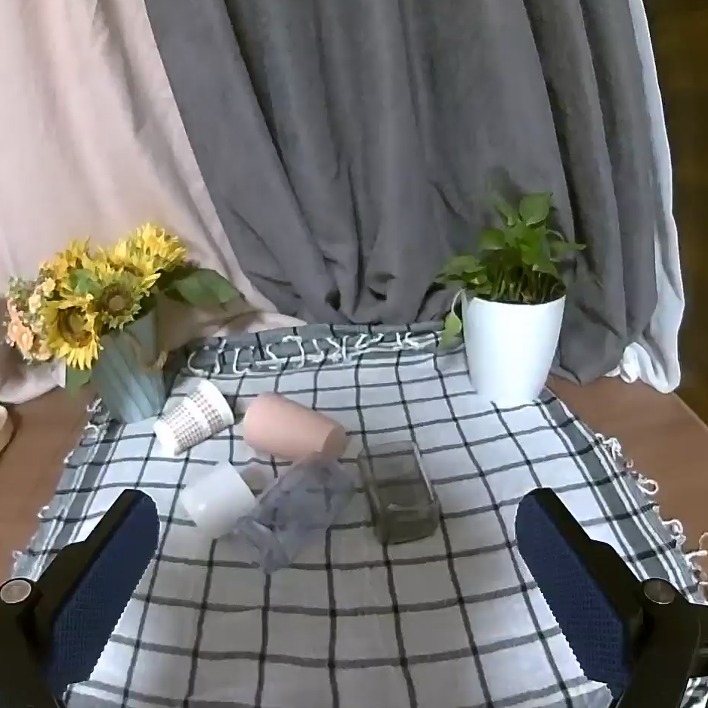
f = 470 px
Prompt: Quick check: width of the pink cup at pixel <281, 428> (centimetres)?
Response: Best guess: 6.5 centimetres.

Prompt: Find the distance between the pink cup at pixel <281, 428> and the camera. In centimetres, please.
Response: Looks like 53.0 centimetres.

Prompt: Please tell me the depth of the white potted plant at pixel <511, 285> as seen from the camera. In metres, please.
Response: The depth is 0.557 metres.

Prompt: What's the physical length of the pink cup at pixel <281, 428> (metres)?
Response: Probably 0.124 metres.

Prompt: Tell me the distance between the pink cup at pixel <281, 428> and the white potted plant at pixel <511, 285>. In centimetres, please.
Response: That's roughly 33.7 centimetres.

